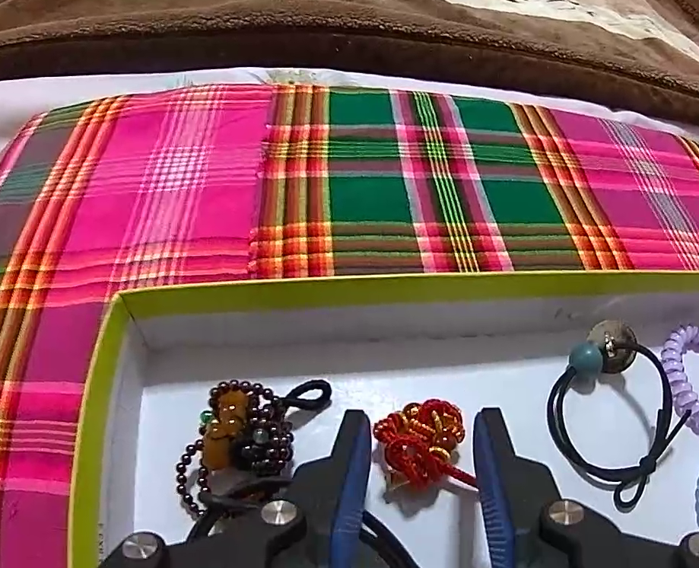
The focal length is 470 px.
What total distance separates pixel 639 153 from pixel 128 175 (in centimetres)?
30.5

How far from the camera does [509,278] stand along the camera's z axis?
0.488ft

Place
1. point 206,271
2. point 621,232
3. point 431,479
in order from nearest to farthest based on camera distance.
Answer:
1. point 431,479
2. point 206,271
3. point 621,232

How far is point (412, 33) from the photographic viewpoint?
365 mm

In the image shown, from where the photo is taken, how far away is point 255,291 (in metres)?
0.143

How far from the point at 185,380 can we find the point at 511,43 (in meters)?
0.389

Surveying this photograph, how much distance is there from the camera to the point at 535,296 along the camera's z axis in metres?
0.154

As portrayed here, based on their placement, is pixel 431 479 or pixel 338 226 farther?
pixel 338 226

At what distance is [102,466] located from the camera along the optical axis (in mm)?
114

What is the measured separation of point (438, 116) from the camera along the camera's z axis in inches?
10.04

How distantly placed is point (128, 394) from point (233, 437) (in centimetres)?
4.4

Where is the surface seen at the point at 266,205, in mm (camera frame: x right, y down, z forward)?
(-37, -35, 205)

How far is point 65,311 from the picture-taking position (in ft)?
0.547

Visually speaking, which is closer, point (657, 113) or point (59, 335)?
point (59, 335)

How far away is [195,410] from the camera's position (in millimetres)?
147

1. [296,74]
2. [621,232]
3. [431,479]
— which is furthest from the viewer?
[296,74]

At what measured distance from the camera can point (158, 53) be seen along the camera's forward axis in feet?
1.164

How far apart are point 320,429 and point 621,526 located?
0.353 ft

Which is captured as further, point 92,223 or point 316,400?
point 92,223

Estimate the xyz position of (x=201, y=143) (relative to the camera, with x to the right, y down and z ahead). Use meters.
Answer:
(-0.079, -0.073, 0.230)

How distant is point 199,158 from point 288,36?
198 mm

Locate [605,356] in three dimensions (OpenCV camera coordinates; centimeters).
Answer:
(9.5, 2.7, 15.4)

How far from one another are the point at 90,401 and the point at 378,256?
12.2 cm
